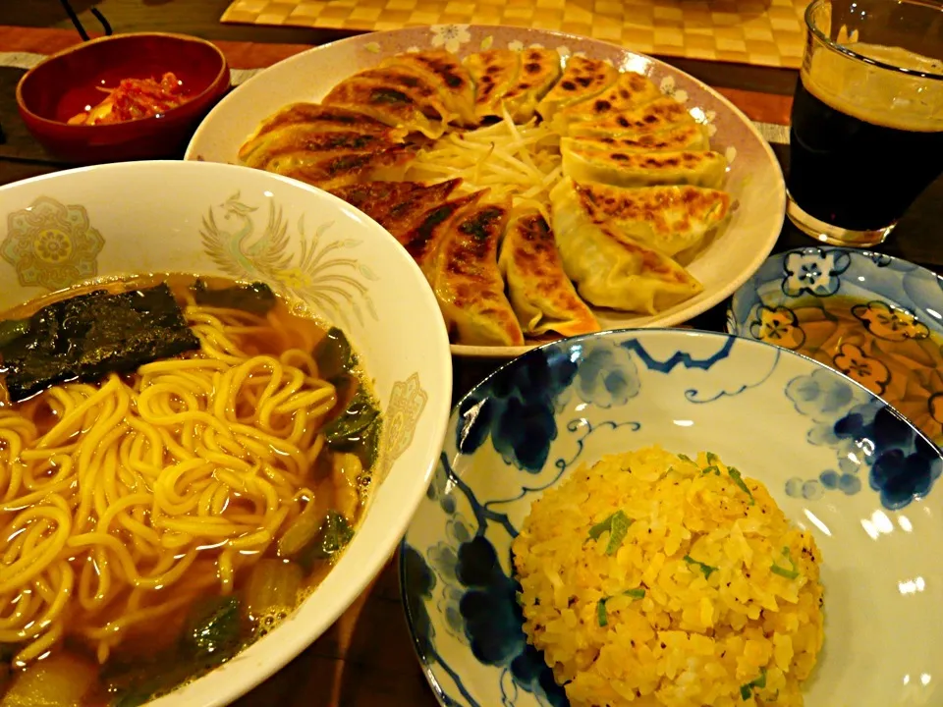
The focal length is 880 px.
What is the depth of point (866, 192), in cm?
41.0
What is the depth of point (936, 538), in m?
0.30
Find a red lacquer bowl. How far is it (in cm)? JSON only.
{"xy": [107, 70], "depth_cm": 48.4}
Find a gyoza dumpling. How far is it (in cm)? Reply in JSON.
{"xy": [645, 212], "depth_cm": 41.5}
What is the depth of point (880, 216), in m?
0.42
